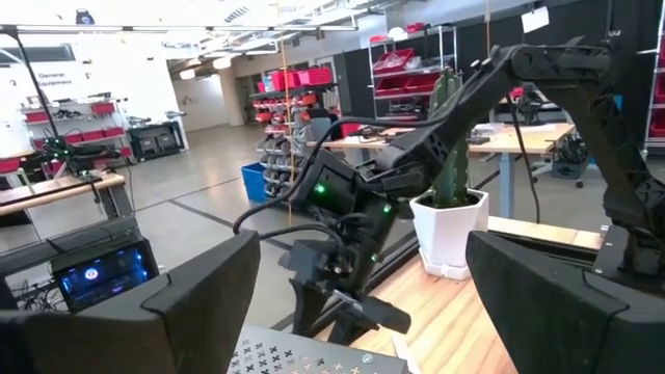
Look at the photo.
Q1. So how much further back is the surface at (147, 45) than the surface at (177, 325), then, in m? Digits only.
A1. 4.81

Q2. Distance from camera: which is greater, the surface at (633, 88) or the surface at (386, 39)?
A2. surface at (386, 39)

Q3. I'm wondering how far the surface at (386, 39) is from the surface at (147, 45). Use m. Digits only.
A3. 3.47

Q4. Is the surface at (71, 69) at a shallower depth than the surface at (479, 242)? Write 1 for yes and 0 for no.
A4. 0

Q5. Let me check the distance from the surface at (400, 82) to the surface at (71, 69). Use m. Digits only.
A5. 4.44

